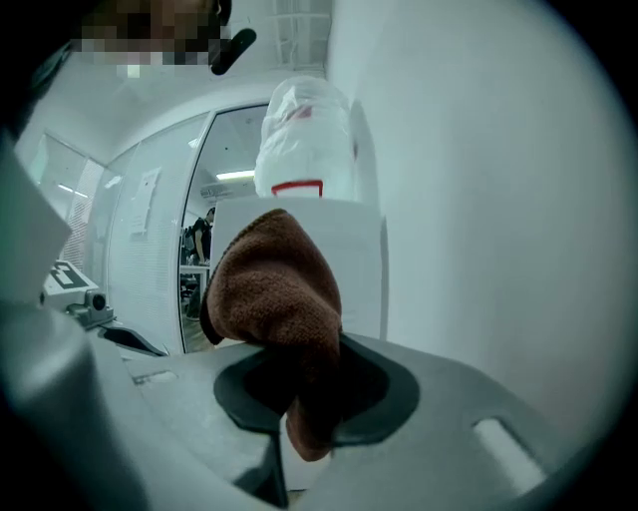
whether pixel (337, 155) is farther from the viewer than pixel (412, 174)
Yes.
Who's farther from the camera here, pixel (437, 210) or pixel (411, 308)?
Pixel (411, 308).
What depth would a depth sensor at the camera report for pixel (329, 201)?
8.7 inches.
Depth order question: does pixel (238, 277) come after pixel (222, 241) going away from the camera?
No.
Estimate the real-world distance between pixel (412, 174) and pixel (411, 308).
6.6 inches.
